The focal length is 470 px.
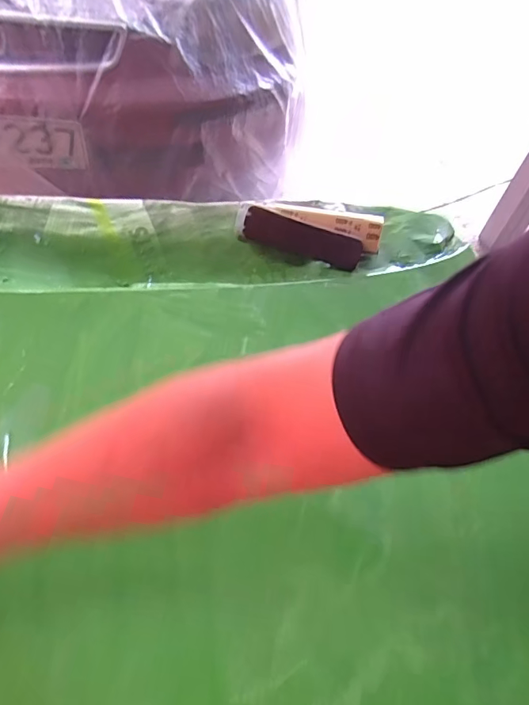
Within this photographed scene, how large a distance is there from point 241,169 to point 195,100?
0.894 ft

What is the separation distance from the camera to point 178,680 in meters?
0.308

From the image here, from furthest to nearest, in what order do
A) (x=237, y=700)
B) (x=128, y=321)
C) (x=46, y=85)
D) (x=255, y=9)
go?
1. (x=255, y=9)
2. (x=46, y=85)
3. (x=128, y=321)
4. (x=237, y=700)

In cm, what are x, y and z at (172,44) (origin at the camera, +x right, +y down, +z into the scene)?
(-23.0, -76.8, 116.5)

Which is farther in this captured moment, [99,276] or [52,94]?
[52,94]

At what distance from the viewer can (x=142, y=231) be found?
605 millimetres

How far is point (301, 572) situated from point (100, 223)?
0.481 metres

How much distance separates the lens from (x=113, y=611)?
0.320 m

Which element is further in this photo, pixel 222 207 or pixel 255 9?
pixel 255 9

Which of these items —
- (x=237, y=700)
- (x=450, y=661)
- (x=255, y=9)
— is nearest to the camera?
(x=237, y=700)

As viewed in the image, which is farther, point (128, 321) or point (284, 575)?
point (128, 321)

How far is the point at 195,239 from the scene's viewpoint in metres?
0.614

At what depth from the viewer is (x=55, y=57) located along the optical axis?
3.614ft

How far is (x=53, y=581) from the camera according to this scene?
0.318m

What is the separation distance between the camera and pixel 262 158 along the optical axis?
1486 mm

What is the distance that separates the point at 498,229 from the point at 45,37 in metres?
1.607

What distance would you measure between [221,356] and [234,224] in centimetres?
22.9

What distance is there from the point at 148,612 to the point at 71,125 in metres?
1.155

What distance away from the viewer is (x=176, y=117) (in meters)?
1.251

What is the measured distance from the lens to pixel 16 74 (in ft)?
3.594

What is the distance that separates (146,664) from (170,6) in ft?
4.545

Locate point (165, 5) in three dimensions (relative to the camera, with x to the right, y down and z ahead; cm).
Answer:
(-24.9, -86.9, 117.0)

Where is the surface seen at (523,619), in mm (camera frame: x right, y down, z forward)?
(213, 218, 382)
